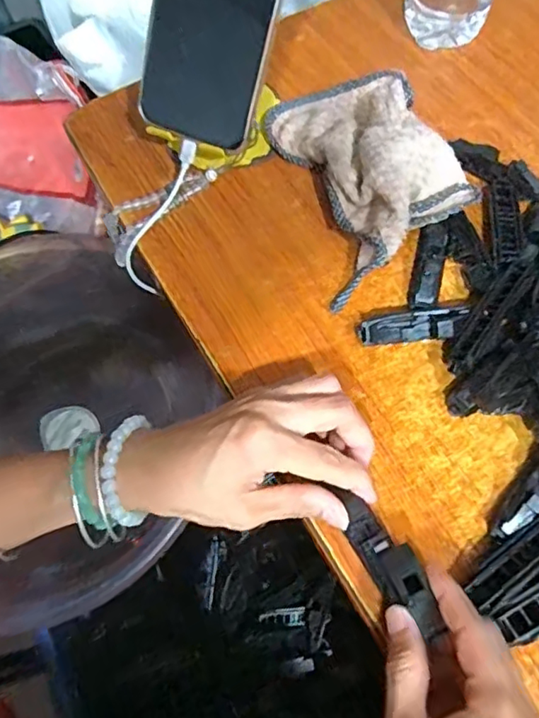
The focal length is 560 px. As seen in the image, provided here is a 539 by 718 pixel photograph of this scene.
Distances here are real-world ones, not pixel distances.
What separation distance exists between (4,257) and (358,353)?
1.406 ft

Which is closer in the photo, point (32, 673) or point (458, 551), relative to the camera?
point (458, 551)

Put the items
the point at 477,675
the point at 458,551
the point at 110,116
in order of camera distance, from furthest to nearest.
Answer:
the point at 110,116 > the point at 458,551 > the point at 477,675

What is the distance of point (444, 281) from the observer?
1.205 feet

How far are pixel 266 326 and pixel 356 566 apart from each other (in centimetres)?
15.2

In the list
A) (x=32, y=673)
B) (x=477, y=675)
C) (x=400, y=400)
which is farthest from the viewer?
(x=32, y=673)

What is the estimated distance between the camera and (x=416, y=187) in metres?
0.371

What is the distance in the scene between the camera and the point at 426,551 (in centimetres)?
30.3

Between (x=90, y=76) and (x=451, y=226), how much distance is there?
0.361 meters

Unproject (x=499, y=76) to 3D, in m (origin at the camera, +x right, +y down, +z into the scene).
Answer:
(0.192, -0.235, 0.442)

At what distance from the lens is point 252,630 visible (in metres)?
0.599

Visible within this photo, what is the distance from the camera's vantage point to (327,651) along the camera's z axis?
584mm

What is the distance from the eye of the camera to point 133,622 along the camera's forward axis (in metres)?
0.596

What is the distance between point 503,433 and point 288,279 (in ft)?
0.544

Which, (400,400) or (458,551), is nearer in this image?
(458,551)

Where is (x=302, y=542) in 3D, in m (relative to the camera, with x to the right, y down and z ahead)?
(0.037, 0.197, 0.617)

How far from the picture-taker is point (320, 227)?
0.388 metres

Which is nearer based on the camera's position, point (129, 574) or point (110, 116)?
point (110, 116)

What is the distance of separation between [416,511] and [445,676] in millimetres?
79

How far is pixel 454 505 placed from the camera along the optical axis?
12.32 inches

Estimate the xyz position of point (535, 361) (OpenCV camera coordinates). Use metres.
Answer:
(0.153, 0.001, 0.314)

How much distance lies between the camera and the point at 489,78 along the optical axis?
0.441m

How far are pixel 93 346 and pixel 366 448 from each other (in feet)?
1.472
